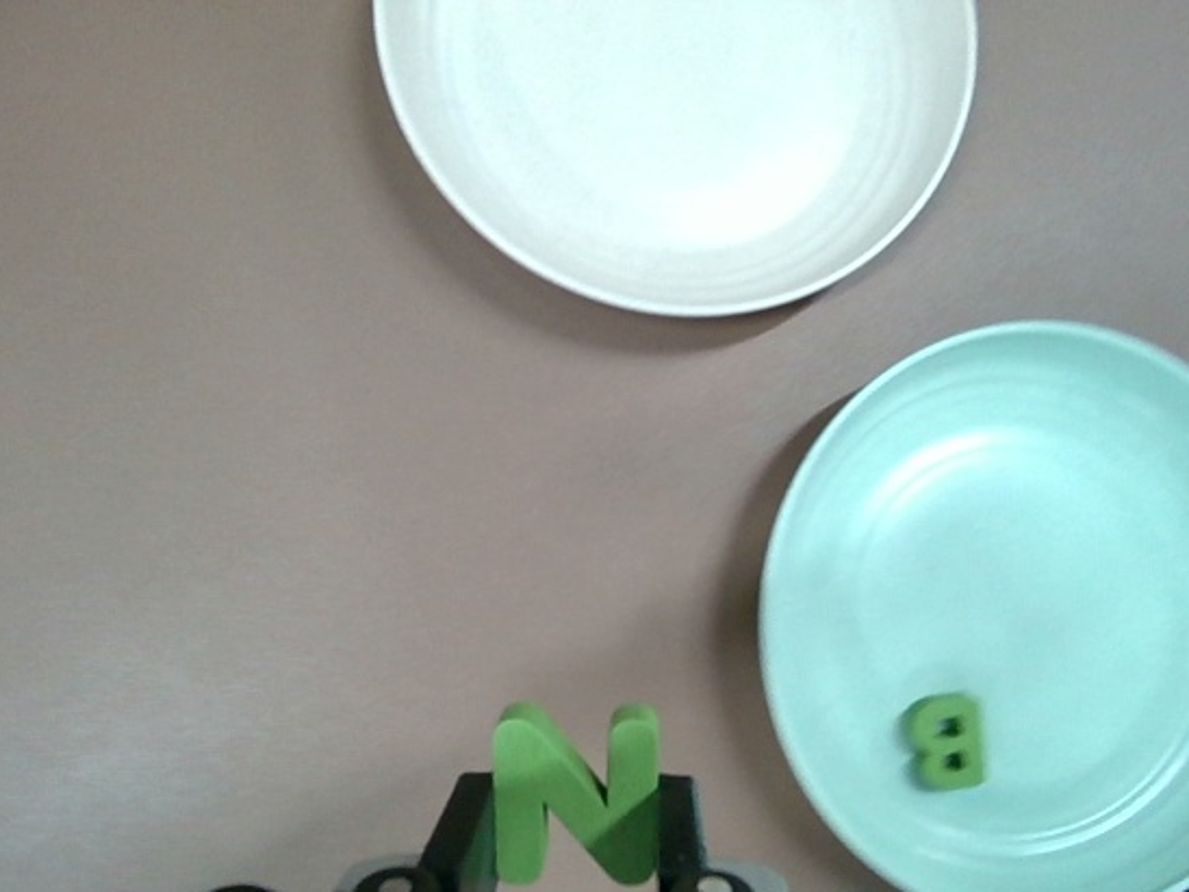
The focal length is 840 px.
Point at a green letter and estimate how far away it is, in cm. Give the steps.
Position in the image: (545, 775)
Endpoints: (494, 792), (655, 795)
Span in the image = √((655 - 494)² + (795 - 792)²) = 161 px
True span ≈ 2.9 cm
Depth = focal length × true span / span in the image = 840 × 2.9 / 161 = 15.1 cm
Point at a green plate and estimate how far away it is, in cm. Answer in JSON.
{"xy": [1042, 526], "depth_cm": 29.9}
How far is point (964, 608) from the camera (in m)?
0.295
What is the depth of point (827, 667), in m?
0.283
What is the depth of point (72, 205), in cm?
27.2
